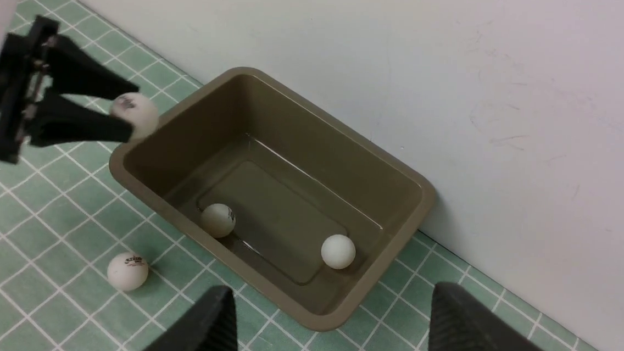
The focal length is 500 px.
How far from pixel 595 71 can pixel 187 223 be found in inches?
15.03

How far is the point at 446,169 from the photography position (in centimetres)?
54.6

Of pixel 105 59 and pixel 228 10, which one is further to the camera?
pixel 105 59

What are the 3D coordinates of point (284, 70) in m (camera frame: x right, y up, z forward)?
(-0.033, 0.128, 0.611)

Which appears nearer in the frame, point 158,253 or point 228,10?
point 158,253

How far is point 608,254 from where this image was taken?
482 millimetres

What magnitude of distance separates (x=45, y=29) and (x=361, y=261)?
398 mm

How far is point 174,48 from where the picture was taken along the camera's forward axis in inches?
28.86

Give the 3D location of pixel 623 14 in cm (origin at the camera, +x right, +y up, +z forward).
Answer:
(21.7, 11.2, 34.9)

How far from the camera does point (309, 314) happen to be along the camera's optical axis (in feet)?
1.495

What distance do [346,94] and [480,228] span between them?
21.7 cm

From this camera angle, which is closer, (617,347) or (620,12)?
(620,12)

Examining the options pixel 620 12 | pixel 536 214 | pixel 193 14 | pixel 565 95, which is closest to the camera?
pixel 620 12

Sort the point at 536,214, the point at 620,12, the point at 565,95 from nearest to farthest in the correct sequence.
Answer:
the point at 620,12 < the point at 565,95 < the point at 536,214

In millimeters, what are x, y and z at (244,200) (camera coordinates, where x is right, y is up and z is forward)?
(-85, -32, 626)

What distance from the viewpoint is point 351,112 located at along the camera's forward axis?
0.585m

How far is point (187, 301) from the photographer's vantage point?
541 millimetres

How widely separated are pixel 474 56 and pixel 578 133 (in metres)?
0.110

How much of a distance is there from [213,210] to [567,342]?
43.6 cm

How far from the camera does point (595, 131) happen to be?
415 mm

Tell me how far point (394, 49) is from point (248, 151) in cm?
26.3

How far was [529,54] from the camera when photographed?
1.342 feet

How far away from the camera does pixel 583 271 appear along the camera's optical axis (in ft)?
1.688
